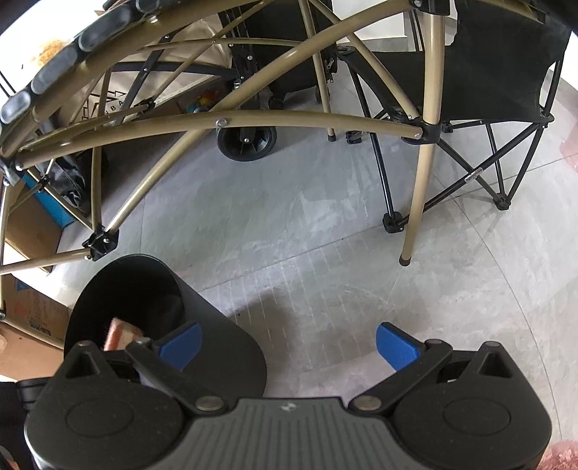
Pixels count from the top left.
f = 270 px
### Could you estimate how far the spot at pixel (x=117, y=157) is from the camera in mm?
Roughly 1021 mm

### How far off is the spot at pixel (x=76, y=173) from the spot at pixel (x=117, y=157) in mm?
Roughly 501 mm

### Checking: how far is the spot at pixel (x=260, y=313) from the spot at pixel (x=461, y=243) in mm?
Roughly 447 mm

